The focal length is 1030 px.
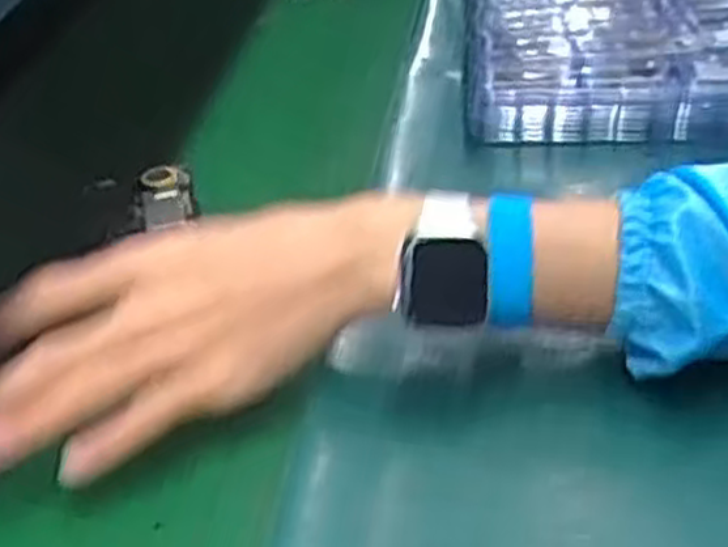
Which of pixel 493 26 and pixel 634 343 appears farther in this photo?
pixel 493 26

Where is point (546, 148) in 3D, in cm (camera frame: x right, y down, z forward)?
(11.5, -7.9, 64.7)

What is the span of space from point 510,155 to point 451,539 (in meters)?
0.305

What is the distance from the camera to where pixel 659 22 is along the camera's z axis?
0.692m

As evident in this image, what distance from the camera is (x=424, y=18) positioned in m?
0.790

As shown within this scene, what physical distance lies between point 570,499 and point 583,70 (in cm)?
32.8

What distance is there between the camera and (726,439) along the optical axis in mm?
451

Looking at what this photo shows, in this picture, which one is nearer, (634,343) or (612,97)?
(634,343)

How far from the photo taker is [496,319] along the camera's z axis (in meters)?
0.454

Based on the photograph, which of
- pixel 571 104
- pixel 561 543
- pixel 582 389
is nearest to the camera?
pixel 561 543

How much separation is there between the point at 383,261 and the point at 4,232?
2.841 feet

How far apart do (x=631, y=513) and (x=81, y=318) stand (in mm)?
244

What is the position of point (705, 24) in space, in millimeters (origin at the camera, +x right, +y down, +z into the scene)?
(232, -170, 695)

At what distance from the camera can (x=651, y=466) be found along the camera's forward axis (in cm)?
44.0

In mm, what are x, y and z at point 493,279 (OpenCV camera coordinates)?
(56, 2, 444)

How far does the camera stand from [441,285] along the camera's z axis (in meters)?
0.444

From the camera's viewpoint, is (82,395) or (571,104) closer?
(82,395)

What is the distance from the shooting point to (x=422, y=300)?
0.448m

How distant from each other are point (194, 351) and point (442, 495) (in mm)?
123

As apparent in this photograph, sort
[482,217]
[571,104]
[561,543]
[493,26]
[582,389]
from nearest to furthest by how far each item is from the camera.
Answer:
[561,543] → [482,217] → [582,389] → [571,104] → [493,26]

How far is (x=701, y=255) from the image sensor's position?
0.424 metres

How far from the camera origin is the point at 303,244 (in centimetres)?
46.7

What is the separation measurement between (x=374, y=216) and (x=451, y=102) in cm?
28.9
